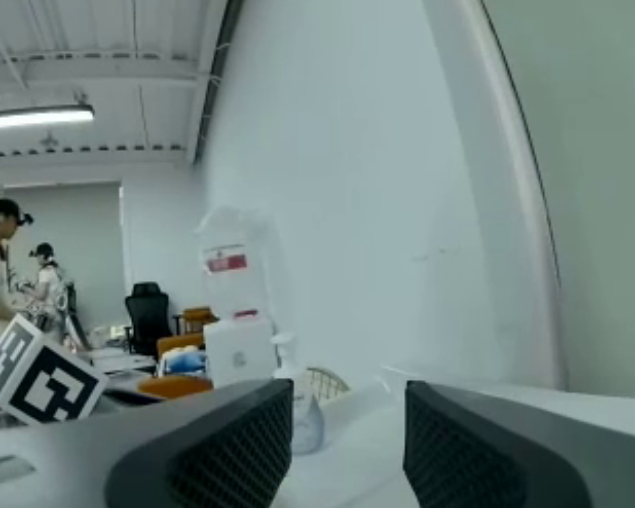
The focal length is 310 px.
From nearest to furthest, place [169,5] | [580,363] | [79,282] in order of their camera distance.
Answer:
[580,363], [169,5], [79,282]

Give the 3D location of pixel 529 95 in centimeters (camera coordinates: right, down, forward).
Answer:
(35.9, -27.1, 41.7)

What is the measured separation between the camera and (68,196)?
11.224ft

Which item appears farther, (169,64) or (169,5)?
(169,64)

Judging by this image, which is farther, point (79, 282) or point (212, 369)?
point (79, 282)

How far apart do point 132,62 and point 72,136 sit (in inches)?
66.35

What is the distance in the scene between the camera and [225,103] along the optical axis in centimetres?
213.1

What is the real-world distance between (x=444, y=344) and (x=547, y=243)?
241mm

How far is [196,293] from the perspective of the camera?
12.193ft

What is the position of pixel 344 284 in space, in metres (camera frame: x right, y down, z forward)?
(0.065, 0.076, 0.758)

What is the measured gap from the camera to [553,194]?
0.410 m

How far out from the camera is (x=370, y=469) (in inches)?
13.20

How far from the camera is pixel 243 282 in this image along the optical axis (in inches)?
51.88

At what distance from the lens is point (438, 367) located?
0.490 meters

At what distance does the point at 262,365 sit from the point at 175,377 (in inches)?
26.26

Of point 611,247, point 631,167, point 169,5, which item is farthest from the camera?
point 169,5

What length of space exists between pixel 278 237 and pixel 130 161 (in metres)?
3.541

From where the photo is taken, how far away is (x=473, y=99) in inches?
16.59

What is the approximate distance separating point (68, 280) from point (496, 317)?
4433 millimetres

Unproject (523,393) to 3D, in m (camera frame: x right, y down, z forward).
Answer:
(0.264, 0.189, 0.337)

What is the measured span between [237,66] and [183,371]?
1999 millimetres

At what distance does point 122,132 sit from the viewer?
3.209m

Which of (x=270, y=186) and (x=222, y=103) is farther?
(x=222, y=103)
